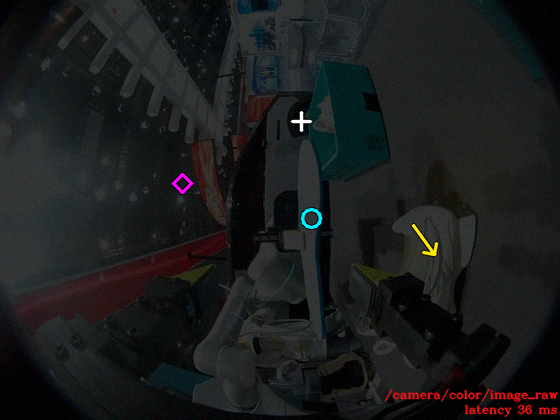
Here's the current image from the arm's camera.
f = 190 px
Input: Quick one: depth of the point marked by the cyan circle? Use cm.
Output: 21
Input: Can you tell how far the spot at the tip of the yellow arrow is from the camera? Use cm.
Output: 16
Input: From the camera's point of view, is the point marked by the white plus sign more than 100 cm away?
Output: yes
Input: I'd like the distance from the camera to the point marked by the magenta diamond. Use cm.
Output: 574
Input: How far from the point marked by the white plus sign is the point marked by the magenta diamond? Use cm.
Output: 487
